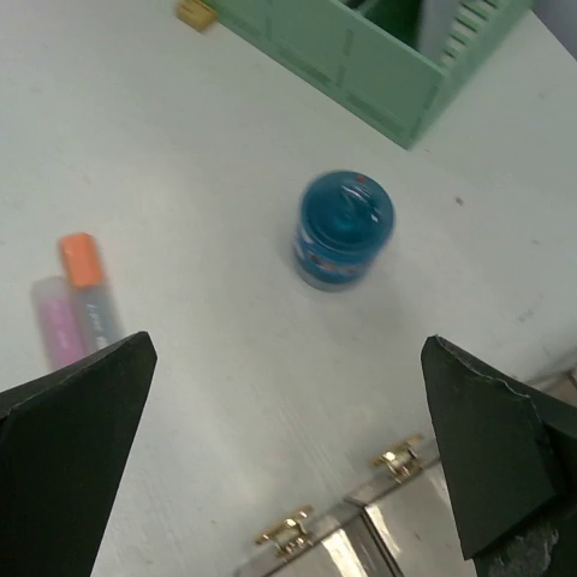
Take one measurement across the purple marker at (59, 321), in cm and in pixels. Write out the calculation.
Physical span ≈ 2.5 cm
Opposite edges: (39, 327), (74, 318)
Span in pixels = √((74 - 39)² + (327 - 318)²) = 36 px
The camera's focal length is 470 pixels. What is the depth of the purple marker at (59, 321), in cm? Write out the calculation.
Depth = focal length · physical span / span in pixels = 470 · 2.5 / 36 = 32.6 cm
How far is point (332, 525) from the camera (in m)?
0.265
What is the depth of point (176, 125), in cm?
40.1
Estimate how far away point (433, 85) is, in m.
0.351
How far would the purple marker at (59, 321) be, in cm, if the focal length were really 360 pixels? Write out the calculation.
Depth = focal length · physical span / span in pixels = 360 · 2.5 / 36 = 25.0 cm
